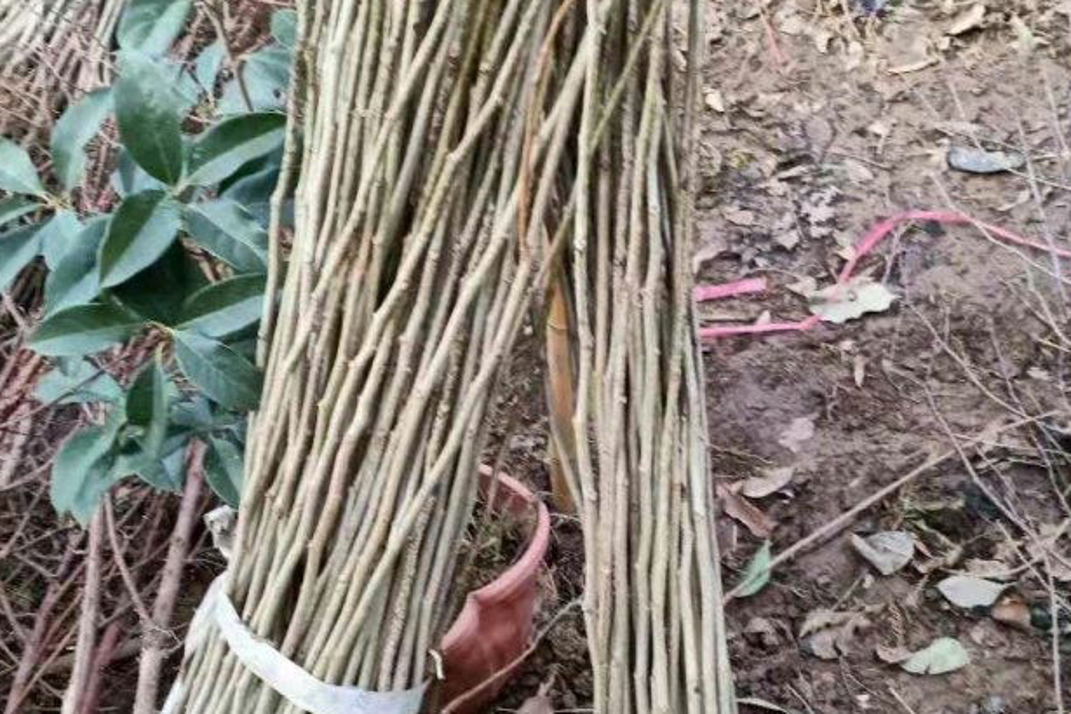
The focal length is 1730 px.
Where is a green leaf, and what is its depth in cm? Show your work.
Location: (148, 115)
Edge pixels: (133, 53), (168, 183)
Apparent span = √((168 − 133)² + (183 − 53)²) = 135 px
True span ≈ 7.6 cm
Distance = focal length × true span / apparent span = 1730 × 7.6 / 135 = 97.4 cm
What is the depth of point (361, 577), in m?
0.921
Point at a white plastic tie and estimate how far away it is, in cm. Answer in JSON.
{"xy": [276, 662], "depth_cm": 93.9}
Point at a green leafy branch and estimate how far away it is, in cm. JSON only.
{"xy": [155, 169], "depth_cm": 98.9}
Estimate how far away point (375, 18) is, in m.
0.877
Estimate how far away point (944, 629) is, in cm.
139.2
